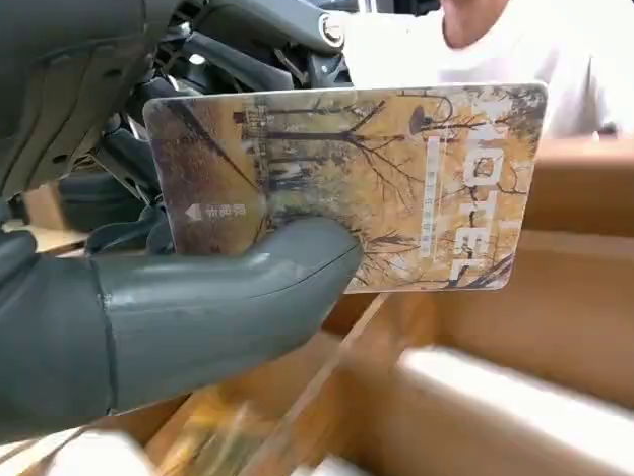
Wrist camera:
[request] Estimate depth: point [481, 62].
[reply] 709 millimeters
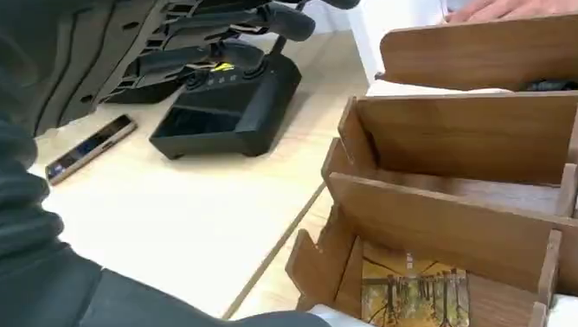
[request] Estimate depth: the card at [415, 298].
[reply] 181 millimeters
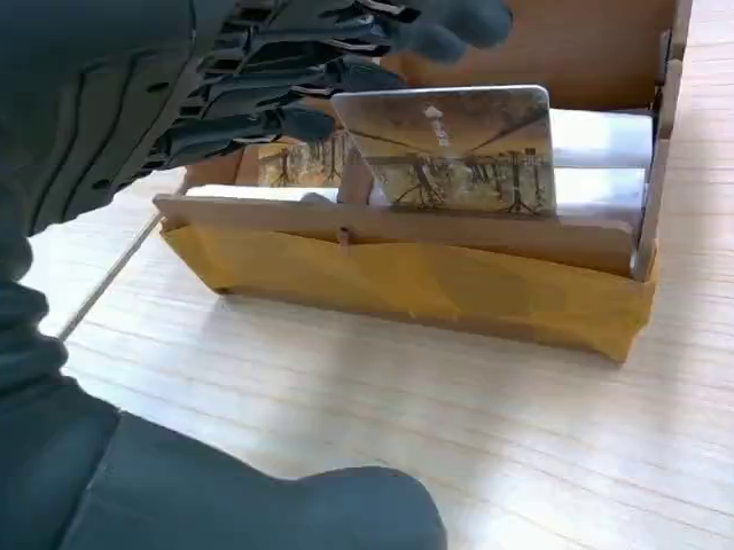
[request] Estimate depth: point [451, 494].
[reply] 165 millimeters
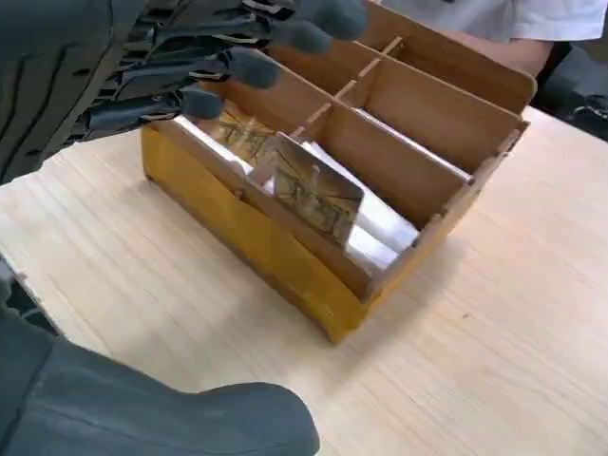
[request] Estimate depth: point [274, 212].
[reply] 243 millimeters
